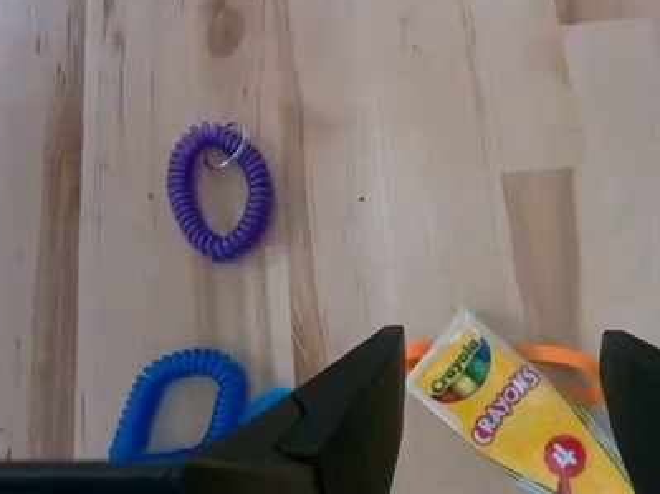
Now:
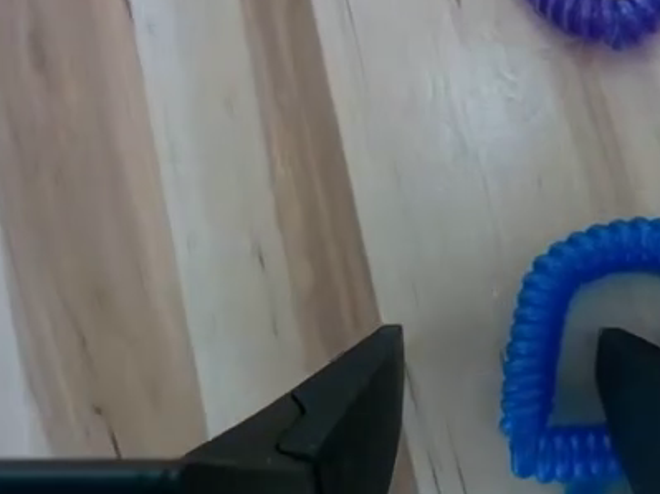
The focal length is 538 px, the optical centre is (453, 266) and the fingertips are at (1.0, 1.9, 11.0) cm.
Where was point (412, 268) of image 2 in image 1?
[99, 358]
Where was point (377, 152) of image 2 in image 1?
[96, 295]
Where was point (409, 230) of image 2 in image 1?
[102, 338]
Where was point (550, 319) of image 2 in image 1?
[145, 396]
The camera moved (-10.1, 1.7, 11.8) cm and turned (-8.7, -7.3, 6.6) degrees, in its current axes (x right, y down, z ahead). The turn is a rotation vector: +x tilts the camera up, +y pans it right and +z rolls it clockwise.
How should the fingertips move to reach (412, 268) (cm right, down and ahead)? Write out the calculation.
Same point in image 1: (99, 358)
Lens distortion: small
Without the rotation = (99, 358) rotated by (8.7, 7.3, -6.6) degrees = (202, 305)
Shift in x = 202 - 412 = -210 px
Pixels from centre = 202 - 453 = -251 px
Depth = (focal length × move right - pixels from centre × move ahead) / shift = (538 × (-10.1) - (-251) × 11.8) / (-210) = (-5433.8 - (-2961.8)) / (-210) = -2472 / (-210) = 11.8 cm
Right of the camera = (x - centre x) × depth / focal length = (412 - 453) × 11.8 / 538 = -0.9 cm
Down from the camera = (y - centre y) × depth / focal length = (268 - 266) × 11.8 / 538 = 0.0 cm
From the fingertips = (right, down, depth) - fingertips = (-0.9, 0.0, 11.8) - (1.0, 1.9, 11.0) = (-1.9, -1.9, 0.8) cm
Between the fingers? maybe
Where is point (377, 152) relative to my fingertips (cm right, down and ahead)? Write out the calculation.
Same point in image 1: (96, 295)
Lens distortion: small
Without the rotation = (96, 295) rotated by (8.7, 7.3, -6.6) degrees = (189, 248)
Shift in x = 189 - 377 = -188 px
Pixels from centre = 189 - 453 = -264 px
Depth = (focal length × move right - pixels from centre × move ahead) / shift = (538 × (-10.1) - (-264) × 11.8) / (-188) = (-5433.8 - (-3115.2)) / (-188) = -2318.6 / (-188) = 12.3 cm
Right of the camera = (x - centre x) × depth / focal length = (377 - 453) × 12.3 / 538 = -1.7 cm
Down from the camera = (y - centre y) × depth / focal length = (152 - 266) × 12.3 / 538 = -2.6 cm
From the fingertips = (right, down, depth) - fingertips = (-1.7, -2.6, 12.3) - (1.0, 1.9, 11.0) = (-2.7, -4.5, 1.3) cm
Between the fingers? no
